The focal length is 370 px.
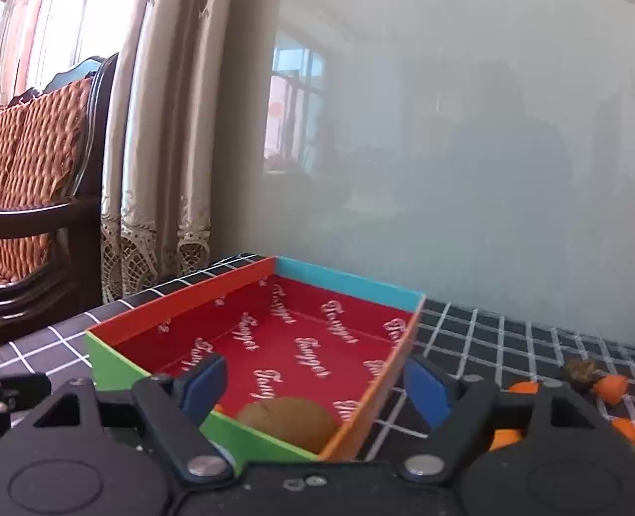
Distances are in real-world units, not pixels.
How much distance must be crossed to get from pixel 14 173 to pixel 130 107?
613mm

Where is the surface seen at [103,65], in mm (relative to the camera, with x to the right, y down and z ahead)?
(-454, -414, 613)

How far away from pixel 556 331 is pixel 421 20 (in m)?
0.50

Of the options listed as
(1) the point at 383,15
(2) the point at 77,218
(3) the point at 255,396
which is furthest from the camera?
(2) the point at 77,218

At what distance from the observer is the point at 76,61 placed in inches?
40.12

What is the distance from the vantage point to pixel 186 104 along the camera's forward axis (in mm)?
582

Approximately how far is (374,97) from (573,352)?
0.46 metres

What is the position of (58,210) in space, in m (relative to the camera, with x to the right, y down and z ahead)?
(-0.481, -0.094, 0.563)

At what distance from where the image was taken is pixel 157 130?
560mm

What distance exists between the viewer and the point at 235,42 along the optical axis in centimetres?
62.0

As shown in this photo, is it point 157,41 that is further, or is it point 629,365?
point 157,41

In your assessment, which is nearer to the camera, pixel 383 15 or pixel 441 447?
pixel 441 447

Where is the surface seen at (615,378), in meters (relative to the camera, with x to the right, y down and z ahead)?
(0.290, 0.114, 0.258)

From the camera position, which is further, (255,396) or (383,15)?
(383,15)

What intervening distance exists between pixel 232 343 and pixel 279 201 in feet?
1.18

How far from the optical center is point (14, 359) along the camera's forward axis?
0.23 m

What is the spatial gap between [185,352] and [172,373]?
0.101ft

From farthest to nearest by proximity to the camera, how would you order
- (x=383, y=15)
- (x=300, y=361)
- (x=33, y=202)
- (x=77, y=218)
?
(x=33, y=202) → (x=77, y=218) → (x=383, y=15) → (x=300, y=361)

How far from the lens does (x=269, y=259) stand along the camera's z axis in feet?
1.29

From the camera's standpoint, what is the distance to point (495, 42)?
0.43 meters

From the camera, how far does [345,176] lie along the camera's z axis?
0.58 m

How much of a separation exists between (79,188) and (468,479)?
800 millimetres

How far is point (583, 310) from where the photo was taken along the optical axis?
442mm
